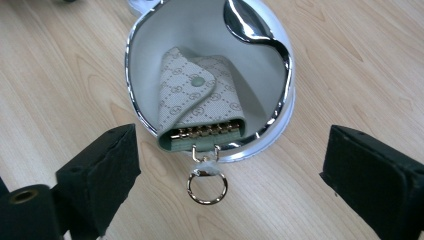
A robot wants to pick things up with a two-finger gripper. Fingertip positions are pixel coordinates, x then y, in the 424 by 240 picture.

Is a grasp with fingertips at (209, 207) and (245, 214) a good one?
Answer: No

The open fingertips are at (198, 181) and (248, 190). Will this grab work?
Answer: Yes

